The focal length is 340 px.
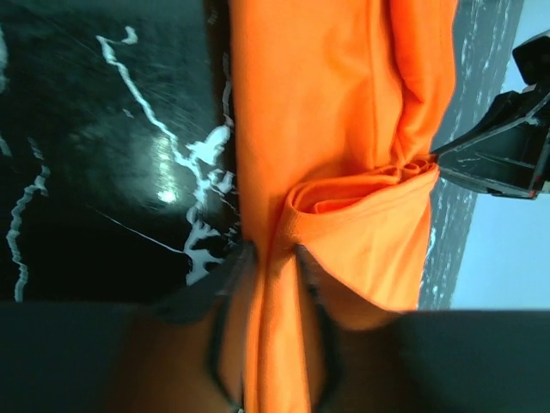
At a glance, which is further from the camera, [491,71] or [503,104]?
[491,71]

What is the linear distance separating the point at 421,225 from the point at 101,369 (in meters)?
0.297

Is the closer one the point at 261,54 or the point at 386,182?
the point at 261,54

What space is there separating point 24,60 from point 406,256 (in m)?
0.274

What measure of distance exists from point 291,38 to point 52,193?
0.104 metres

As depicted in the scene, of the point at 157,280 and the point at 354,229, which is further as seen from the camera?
the point at 354,229

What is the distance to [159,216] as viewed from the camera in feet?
0.373

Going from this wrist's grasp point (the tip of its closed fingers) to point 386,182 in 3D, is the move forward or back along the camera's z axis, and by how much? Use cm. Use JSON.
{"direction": "forward", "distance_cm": 4.4}

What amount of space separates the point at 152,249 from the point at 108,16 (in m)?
0.070

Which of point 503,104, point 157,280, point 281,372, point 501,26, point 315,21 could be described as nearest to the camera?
point 157,280

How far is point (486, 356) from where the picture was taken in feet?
0.104

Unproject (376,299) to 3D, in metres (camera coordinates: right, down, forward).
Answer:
(0.076, 0.068, 0.254)

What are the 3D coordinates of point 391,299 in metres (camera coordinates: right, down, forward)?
(0.096, 0.075, 0.278)

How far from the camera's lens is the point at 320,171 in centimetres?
17.1

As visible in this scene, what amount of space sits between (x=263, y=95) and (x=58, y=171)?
7.5 cm

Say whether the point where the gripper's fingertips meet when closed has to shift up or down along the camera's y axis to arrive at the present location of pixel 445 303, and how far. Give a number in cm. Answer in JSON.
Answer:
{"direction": "down", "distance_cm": 15.8}

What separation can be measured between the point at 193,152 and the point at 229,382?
0.075 m

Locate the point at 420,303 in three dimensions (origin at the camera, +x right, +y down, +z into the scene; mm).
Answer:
(200, 130, 461)

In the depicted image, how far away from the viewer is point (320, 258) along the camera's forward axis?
0.586 feet

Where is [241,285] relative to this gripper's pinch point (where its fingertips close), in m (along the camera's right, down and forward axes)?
(-0.010, 0.006, -0.037)

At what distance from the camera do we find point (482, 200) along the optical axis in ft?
2.121

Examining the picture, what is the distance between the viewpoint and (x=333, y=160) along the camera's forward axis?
177 mm

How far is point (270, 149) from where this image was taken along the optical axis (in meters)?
0.139

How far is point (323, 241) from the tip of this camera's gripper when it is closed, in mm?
36

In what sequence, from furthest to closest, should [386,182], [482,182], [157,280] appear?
1. [482,182]
2. [386,182]
3. [157,280]

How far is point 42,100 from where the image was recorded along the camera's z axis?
0.081 meters

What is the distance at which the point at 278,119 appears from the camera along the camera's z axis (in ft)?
0.457
